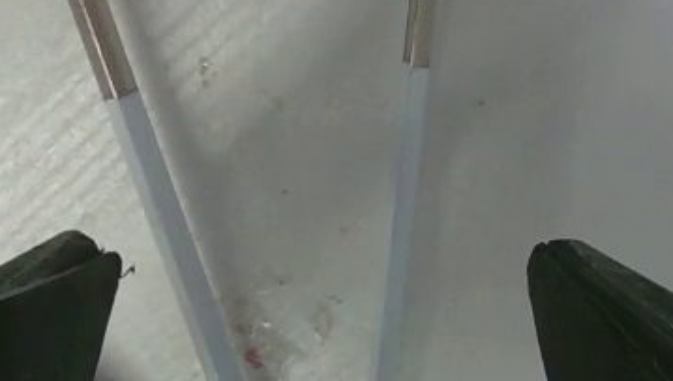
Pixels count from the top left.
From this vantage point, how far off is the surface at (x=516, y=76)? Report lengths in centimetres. 20 centimetres
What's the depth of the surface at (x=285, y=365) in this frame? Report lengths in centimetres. 21 centimetres
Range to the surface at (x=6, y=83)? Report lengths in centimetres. 20 centimetres
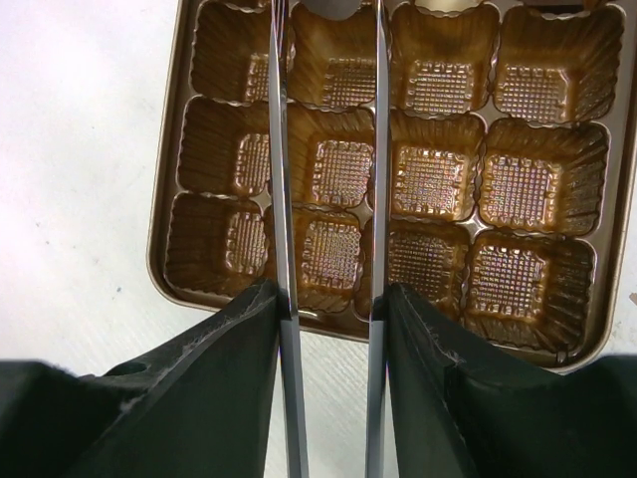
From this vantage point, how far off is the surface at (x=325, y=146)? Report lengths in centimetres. 22 centimetres
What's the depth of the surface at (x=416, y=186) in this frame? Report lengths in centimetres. 21 centimetres
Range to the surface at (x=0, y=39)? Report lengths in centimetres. 29 centimetres
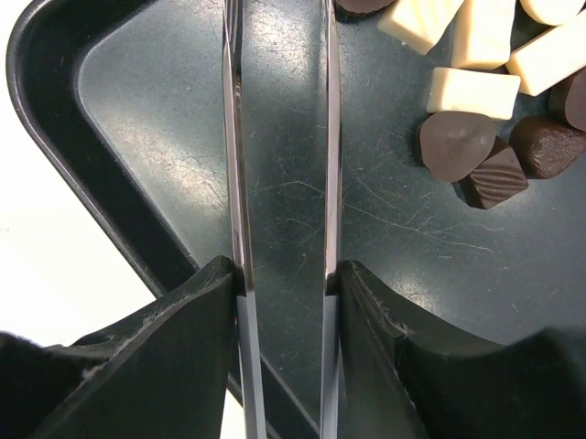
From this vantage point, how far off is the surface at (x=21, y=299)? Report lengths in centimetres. 21 centimetres
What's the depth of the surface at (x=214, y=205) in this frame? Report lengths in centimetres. 20 centimetres
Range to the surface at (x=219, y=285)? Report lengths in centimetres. 10 centimetres
